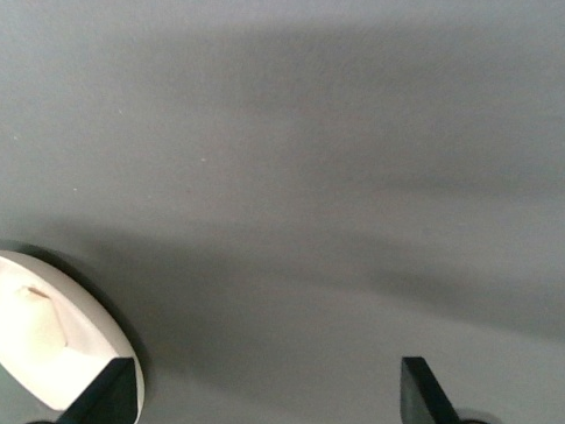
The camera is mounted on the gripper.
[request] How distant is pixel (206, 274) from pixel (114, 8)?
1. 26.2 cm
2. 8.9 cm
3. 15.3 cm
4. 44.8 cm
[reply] 3
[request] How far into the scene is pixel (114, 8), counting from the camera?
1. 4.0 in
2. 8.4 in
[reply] 2
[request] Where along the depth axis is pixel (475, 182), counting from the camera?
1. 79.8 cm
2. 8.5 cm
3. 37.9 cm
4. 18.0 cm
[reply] 4
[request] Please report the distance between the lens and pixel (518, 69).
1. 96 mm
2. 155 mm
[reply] 2
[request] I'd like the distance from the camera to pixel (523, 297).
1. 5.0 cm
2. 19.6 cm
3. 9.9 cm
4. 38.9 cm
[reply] 2
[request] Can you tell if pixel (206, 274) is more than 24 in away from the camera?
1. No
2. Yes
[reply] 1
